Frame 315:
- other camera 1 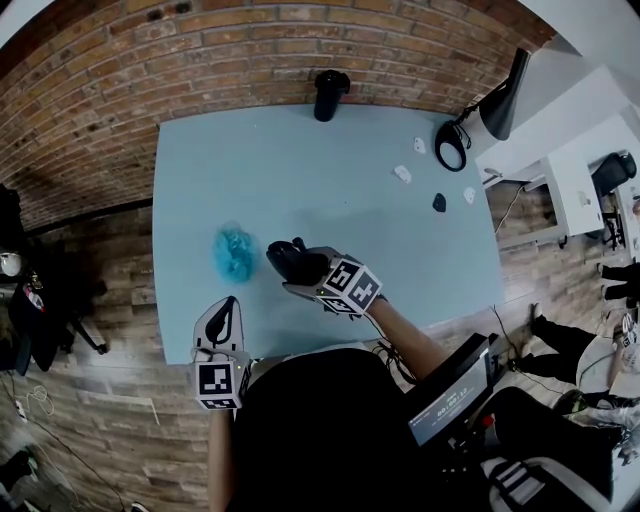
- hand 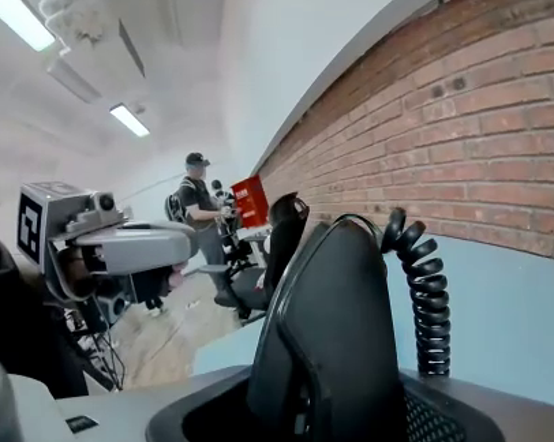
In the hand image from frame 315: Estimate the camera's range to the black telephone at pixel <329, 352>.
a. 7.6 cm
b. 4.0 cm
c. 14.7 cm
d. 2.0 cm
a.
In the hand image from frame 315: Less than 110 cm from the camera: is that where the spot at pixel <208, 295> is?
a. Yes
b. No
b.
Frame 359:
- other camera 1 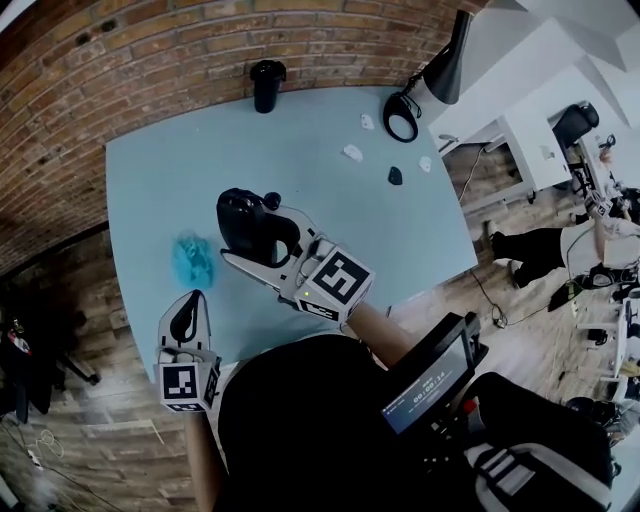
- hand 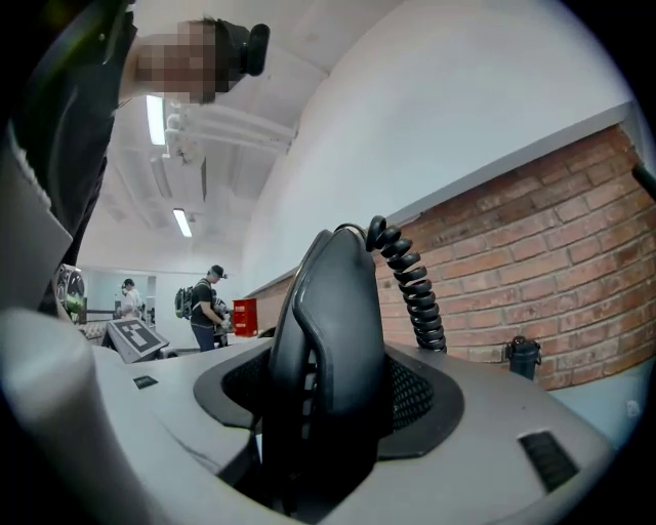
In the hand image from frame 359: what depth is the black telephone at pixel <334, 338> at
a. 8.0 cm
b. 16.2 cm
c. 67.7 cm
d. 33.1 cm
a.
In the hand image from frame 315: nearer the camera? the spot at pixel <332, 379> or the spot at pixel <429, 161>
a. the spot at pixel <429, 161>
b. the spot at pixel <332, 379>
b.
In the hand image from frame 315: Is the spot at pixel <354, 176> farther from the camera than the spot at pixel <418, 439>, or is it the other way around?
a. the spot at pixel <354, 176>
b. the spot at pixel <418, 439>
a.
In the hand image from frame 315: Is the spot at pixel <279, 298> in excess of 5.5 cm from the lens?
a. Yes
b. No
a.
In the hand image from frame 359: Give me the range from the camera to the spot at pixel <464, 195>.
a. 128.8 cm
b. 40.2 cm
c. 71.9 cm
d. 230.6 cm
b.
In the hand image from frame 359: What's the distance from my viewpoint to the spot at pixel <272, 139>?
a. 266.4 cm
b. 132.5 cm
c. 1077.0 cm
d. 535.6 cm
b.
